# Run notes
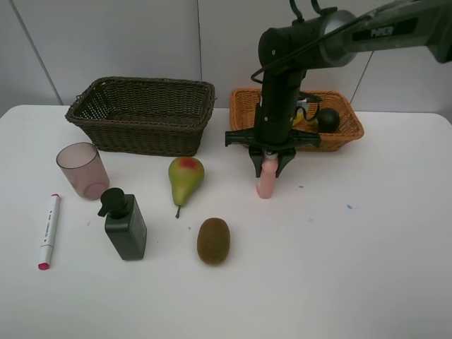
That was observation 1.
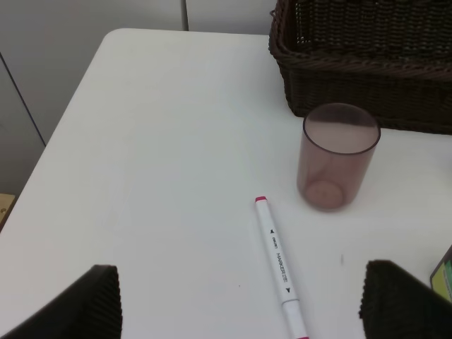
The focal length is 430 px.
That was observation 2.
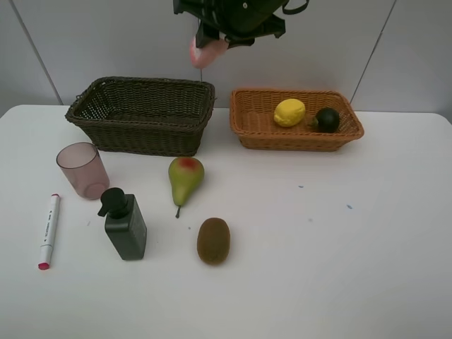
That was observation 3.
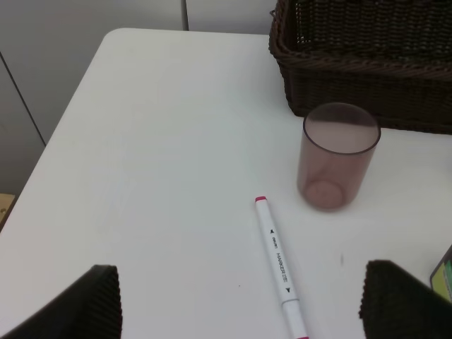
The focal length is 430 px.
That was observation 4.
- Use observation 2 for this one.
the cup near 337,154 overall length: 0.101 m.
